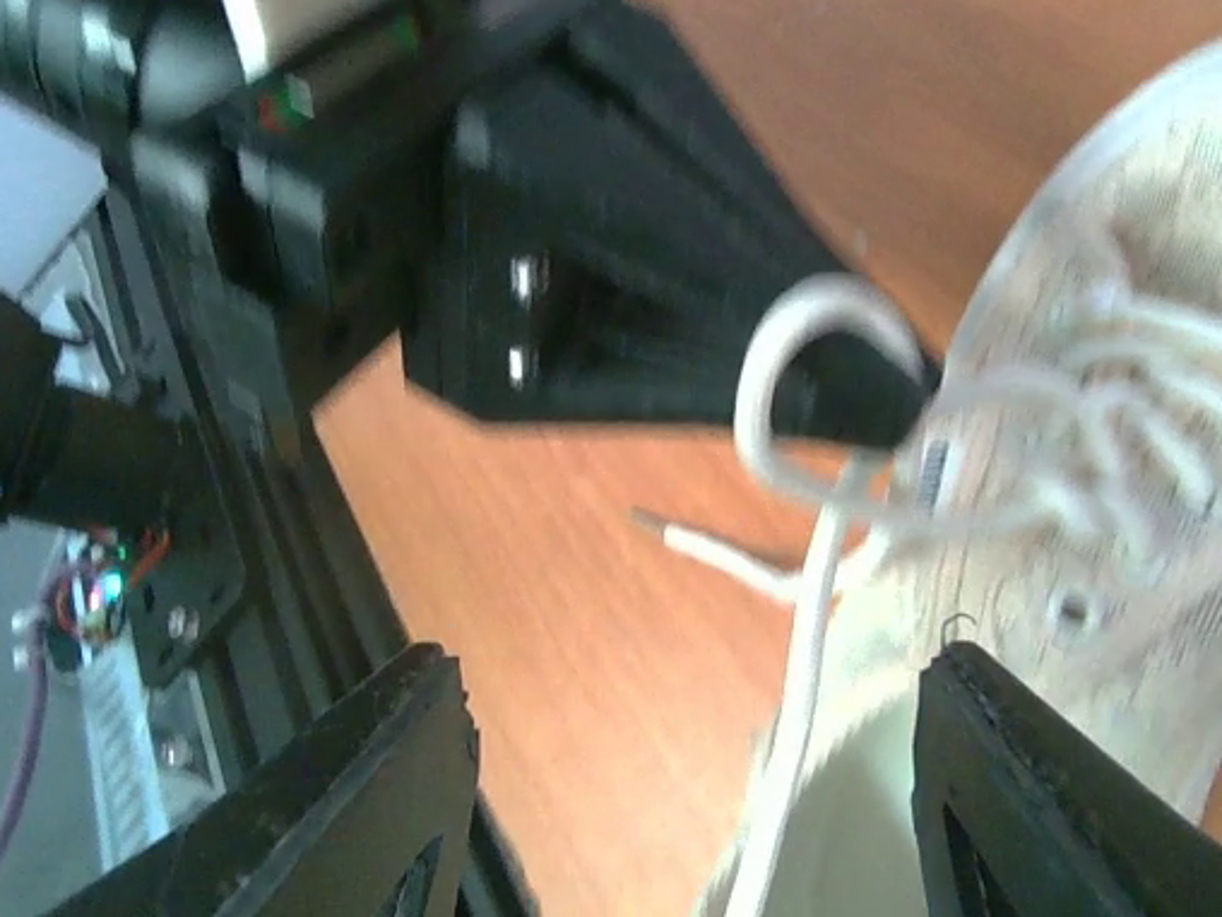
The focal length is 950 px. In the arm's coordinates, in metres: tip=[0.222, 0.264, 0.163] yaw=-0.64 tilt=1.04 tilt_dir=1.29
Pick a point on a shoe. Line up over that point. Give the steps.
Shoe: at (1184, 424)
Going straight down, the gripper lands at: (1039, 787)
Gap right in the image ≈ 0.048 m
Gap up in the image ≈ 0.056 m
Image right, in the arm's axes = (cos(yaw), sin(yaw)) = (cos(-0.64), sin(-0.64)) = (0.802, -0.597)
Image up, in the arm's axes = (-sin(yaw), cos(yaw)) = (0.597, 0.802)
Move = gap right × image right + gap up × image up = 0.048 × (0.802, -0.597) + 0.056 × (0.597, 0.802) = (0.072, 0.016) m
Goal = tip + move = (0.222, 0.264) + (0.072, 0.016) = (0.294, 0.280) m
Distance to move = √(0.072² + 0.016²) = 0.074 m
Lined up before the move (within 0.02 m)? 0.074 ≥ 0.02, so no
